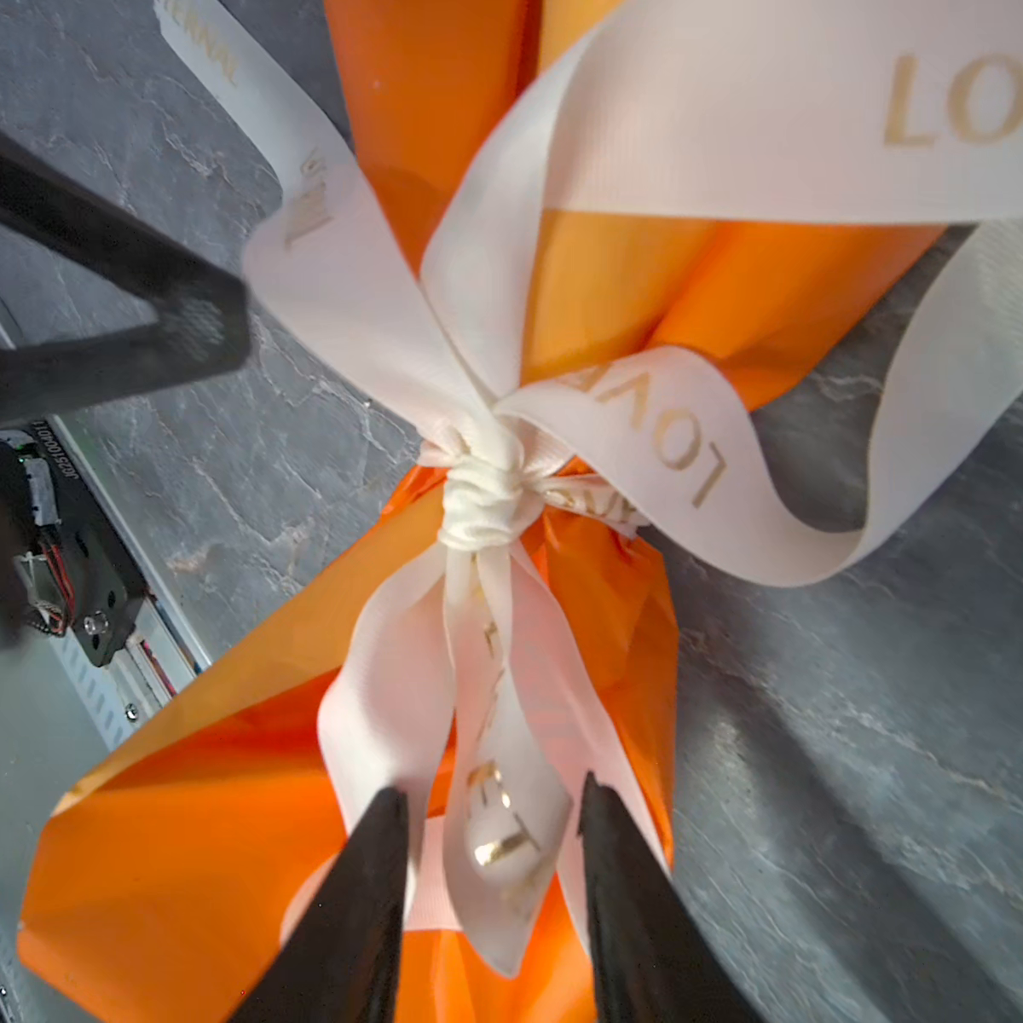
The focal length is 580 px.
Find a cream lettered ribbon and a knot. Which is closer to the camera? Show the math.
Cream lettered ribbon: at (828, 112), depth ≈ 7.1 cm
Knot: at (493, 505), depth ≈ 10.6 cm
Comparison: 7.1 < 10.6
Closer: cream lettered ribbon
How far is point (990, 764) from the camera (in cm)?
12.2
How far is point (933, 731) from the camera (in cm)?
12.6
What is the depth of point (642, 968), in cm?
6.1
